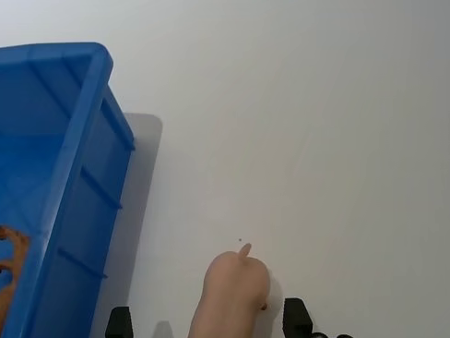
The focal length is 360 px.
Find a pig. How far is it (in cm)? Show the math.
Pixel: (236, 286)
Edge pixels: (196, 312), (253, 328)
Apparent size = sqrt((253 - 196)**2 + (328 - 312)**2) = 59 px
Actual size ~ 2.7 cm
Distance from the camera = focal length * actual size / apparent size = 360 * 2.7 / 59 = 16.5 cm
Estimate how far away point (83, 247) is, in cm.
20.1
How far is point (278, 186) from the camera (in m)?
0.232
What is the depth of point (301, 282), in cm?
20.4
